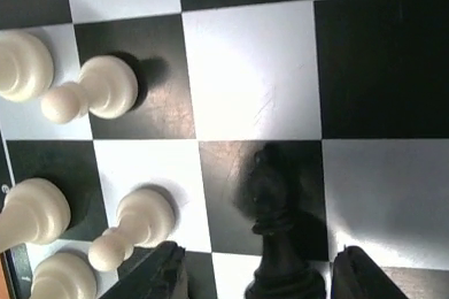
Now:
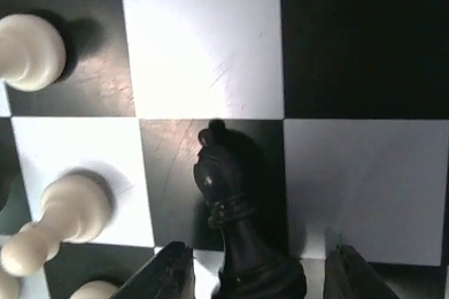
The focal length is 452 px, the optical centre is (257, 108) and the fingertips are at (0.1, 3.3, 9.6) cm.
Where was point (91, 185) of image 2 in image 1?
[158, 198]
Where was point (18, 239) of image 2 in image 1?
[102, 242]
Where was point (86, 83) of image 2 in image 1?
[154, 111]
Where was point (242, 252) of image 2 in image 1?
[276, 260]
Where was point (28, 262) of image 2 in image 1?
[110, 262]
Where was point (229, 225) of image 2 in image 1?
[268, 236]
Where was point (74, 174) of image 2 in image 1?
[144, 188]
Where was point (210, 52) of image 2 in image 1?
[257, 84]
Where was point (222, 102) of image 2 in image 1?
[268, 126]
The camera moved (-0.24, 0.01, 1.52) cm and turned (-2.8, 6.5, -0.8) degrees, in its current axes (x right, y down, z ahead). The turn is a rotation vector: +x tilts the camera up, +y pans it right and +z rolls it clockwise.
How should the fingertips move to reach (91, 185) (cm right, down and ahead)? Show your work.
In image 1: (158, 198)
Lens distortion: small
With the camera's turn undone = (158, 198) rotated by (2.8, -6.5, 0.8) degrees = (103, 176)
Shift in x = 103 - 91 = 12 px
Pixels from centre = 103 - 257 = -154 px
Depth = (focal length × move right - pixels from centre × move ahead) / shift = (452 × (-0.24) - (-154) × 1.52) / 12 = (-108.48 - (-234.08)) / 12 = 125.6 / 12 = 10.5 cm
Right of the camera = (x - centre x) × depth / focal length = (91 - 257) × 10.5 / 452 = -3.9 cm
Down from the camera = (y - centre y) × depth / focal length = (185 - 108) × 10.5 / 452 = 1.8 cm
Offset = (right, down, depth) - fingertips = (-3.9, 1.8, 10.5) - (0.1, 3.3, 9.6) = (-4.0, -1.5, 0.9) cm
Is that point where the fingertips would close? maybe
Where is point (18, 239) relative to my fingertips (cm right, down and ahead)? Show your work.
In image 1: (102, 242)
Lens distortion: small
With the camera's turn undone = (102, 242) rotated by (2.8, -6.5, 0.8) degrees = (43, 221)
Shift in x = 43 - 18 = 25 px
Pixels from centre = 43 - 257 = -214 px
Depth = (focal length × move right - pixels from centre × move ahead) / shift = (452 × (-0.24) - (-214) × 1.52) / 25 = (-108.48 - (-325.28)) / 25 = 216.8 / 25 = 8.7 cm
Right of the camera = (x - centre x) × depth / focal length = (18 - 257) × 8.7 / 452 = -4.6 cm
Down from the camera = (y - centre y) × depth / focal length = (239 - 108) × 8.7 / 452 = 2.5 cm
Offset = (right, down, depth) - fingertips = (-4.6, 2.5, 8.7) - (0.1, 3.3, 9.6) = (-4.7, -0.8, -0.9) cm
Is that point where the fingertips would close? maybe
